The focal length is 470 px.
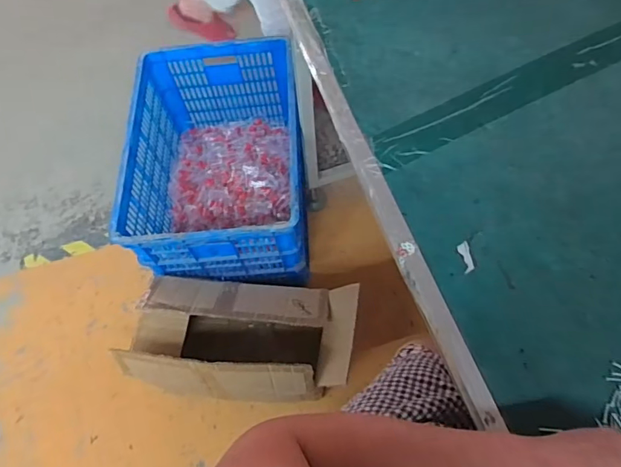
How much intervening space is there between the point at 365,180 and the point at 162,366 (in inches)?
27.16

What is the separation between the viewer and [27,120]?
1948 millimetres

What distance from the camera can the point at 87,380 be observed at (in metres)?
1.305

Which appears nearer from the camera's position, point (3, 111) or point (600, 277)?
point (600, 277)

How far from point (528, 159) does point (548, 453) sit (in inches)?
14.33

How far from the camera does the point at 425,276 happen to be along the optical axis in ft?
1.729

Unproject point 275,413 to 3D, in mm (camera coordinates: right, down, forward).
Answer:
(-91, 465, 1223)

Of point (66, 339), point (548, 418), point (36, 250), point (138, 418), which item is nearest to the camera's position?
point (548, 418)

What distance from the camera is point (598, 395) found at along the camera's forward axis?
0.464 metres

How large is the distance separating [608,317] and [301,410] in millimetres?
855

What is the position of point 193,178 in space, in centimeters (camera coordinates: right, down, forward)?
(-36.1, -16.9, 146.2)

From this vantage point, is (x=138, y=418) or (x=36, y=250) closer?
(x=138, y=418)

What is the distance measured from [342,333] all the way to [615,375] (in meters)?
0.632

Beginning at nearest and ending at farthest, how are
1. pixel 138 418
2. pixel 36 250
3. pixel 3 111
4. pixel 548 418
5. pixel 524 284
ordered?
1. pixel 548 418
2. pixel 524 284
3. pixel 138 418
4. pixel 36 250
5. pixel 3 111

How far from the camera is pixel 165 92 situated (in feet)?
4.898

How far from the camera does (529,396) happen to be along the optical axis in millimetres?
470

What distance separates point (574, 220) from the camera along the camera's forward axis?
0.564m

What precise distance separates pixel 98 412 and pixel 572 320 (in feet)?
3.924

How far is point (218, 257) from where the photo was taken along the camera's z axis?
119.3 centimetres

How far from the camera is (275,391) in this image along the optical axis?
1061 mm

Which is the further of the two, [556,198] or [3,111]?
[3,111]

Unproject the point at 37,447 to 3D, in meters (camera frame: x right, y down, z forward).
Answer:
(-0.719, 0.562, 1.244)

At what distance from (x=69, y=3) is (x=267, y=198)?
158.2 centimetres
